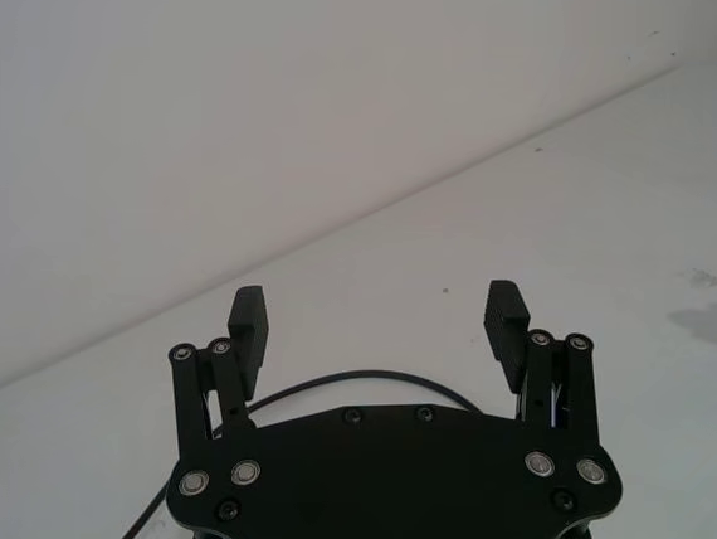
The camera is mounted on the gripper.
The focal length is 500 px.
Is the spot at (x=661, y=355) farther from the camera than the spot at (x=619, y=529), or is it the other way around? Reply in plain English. Seen from the camera, of the spot at (x=661, y=355) and the spot at (x=619, y=529) the further one is the spot at (x=661, y=355).
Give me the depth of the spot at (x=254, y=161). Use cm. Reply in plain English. The distance from the camera to the spot at (x=254, y=161) is 48.0 cm.
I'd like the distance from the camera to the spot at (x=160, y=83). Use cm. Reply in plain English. The distance from the camera to the spot at (x=160, y=83) is 40.9 cm.
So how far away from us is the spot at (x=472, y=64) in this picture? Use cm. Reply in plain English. The range from the camera to the spot at (x=472, y=64) is 59.2 cm.
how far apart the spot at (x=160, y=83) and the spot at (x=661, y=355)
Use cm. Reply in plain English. The spot at (x=160, y=83) and the spot at (x=661, y=355) sit about 43.7 cm from each other.
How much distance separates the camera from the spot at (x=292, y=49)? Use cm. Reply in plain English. Measured from the camera, the spot at (x=292, y=49) is 46.6 cm away.
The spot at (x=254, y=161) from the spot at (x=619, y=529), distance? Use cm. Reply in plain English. Straight-line distance, the spot at (x=254, y=161) to the spot at (x=619, y=529): 40.5 cm.
